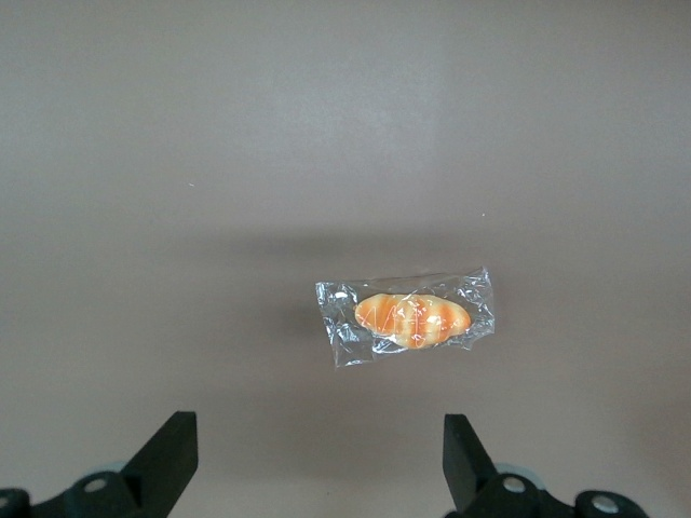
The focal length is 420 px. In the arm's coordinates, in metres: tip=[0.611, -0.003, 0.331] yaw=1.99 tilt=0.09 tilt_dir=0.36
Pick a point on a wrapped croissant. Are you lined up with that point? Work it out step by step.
Wrapped croissant: at (412, 319)
Where the gripper would land: (337, 237)
Offset right in the picture ≈ 0.084 m
Offset up in the picture ≈ -0.087 m
Picture right, in the arm's axes = (cos(yaw), sin(yaw)) = (cos(1.99), sin(1.99)) = (-0.407, 0.913)
Picture up, in the arm's axes = (-sin(yaw), cos(yaw)) = (-0.913, -0.407)
Move = offset right * picture right + offset up * picture up = 0.084 * (-0.407, 0.913) + (-0.087) * (-0.913, -0.407) = (0.045, 0.112) m
Target = tip + move = (0.611, -0.003) + (0.045, 0.112) = (0.656, 0.109) m
Length of the move = sqrt(0.045^2 + 0.112^2) = 0.121 m
Lined up (within 0.02 m)? 0.121 >= 0.02, so no
